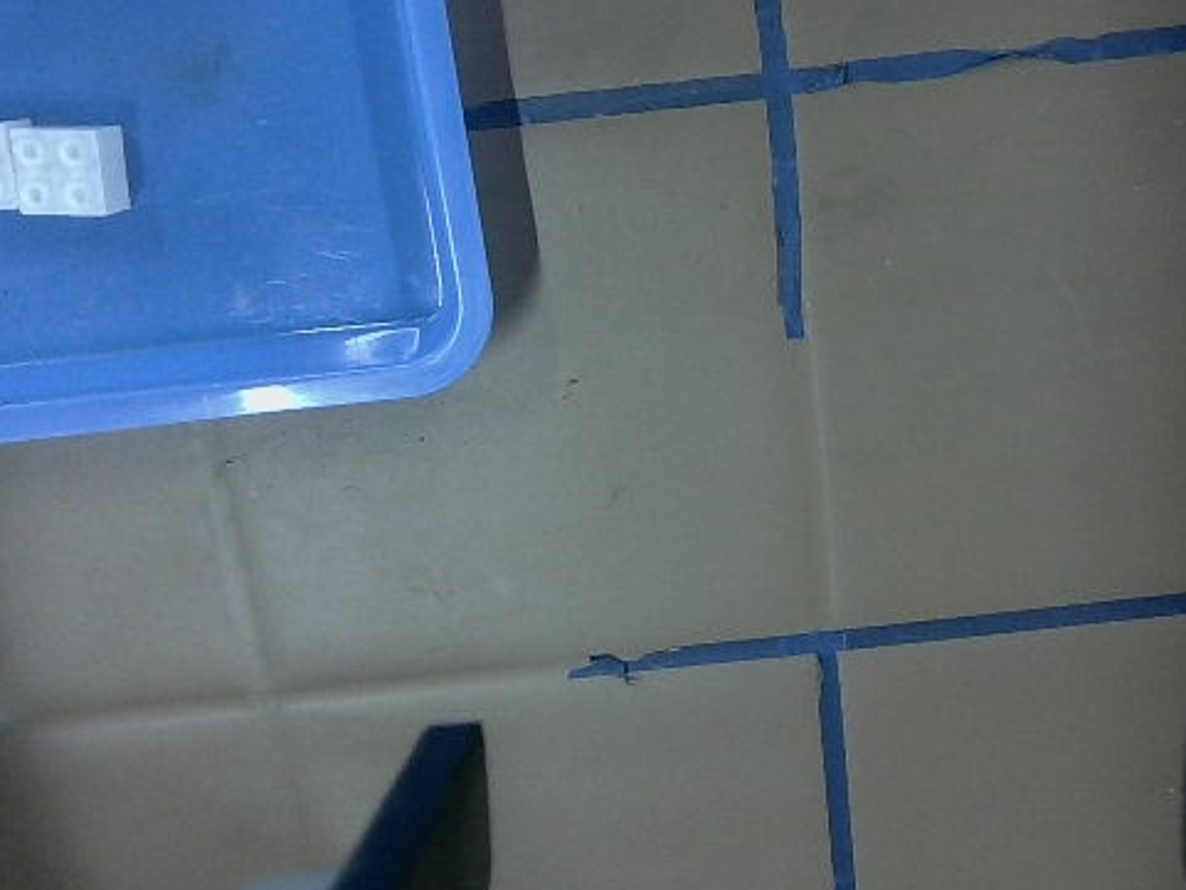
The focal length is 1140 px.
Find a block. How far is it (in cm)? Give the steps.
Location: (67, 168)
Opposite edges: (70, 126), (70, 215)
Apparent size = 215 - 126 = 89 px
Actual size ≈ 3.3 cm
Depth = focal length × actual size / apparent size = 1140 × 3.3 / 89 = 42.3 cm
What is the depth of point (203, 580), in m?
0.486
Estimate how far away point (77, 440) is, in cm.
47.0
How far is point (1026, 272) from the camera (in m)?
0.462
